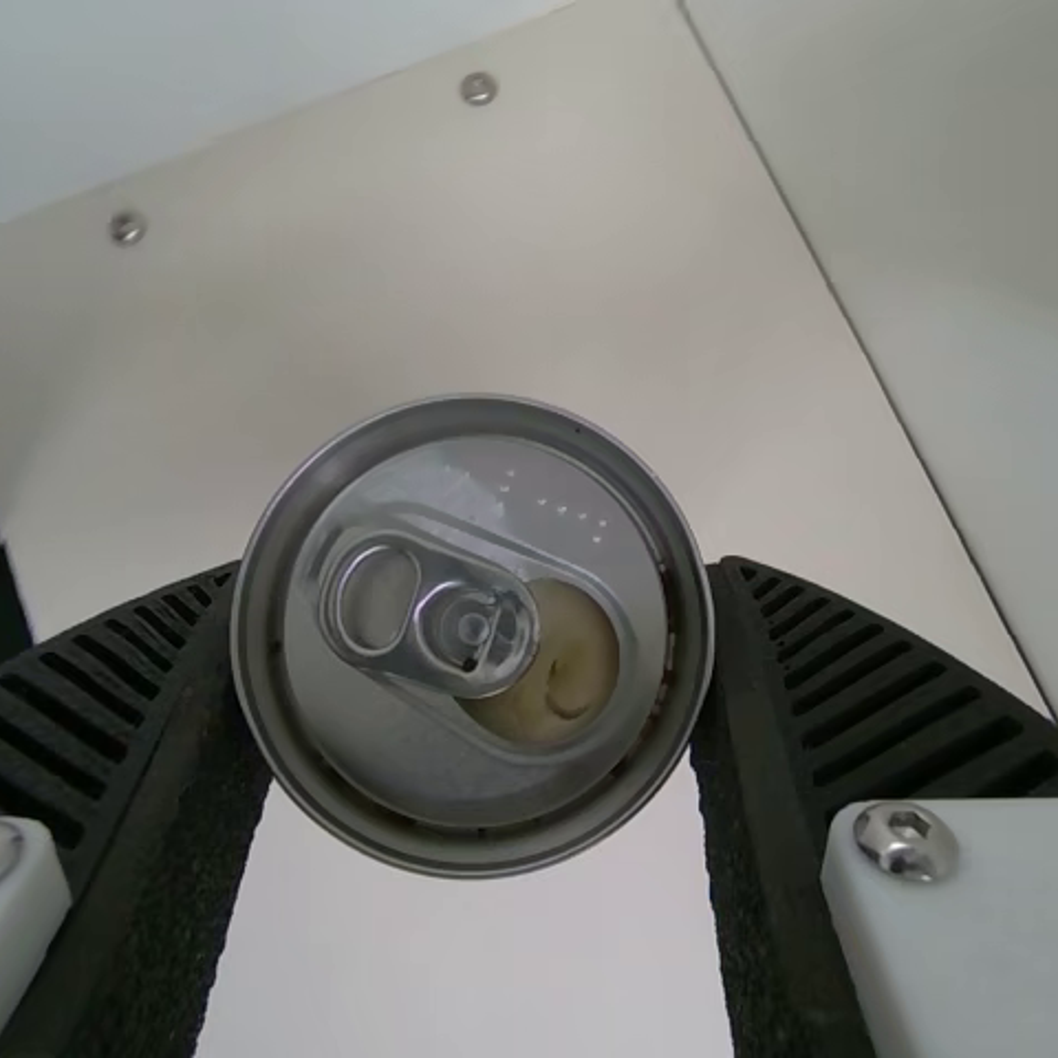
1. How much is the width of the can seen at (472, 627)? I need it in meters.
0.054 m
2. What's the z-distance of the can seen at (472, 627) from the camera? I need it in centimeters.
9.7 cm
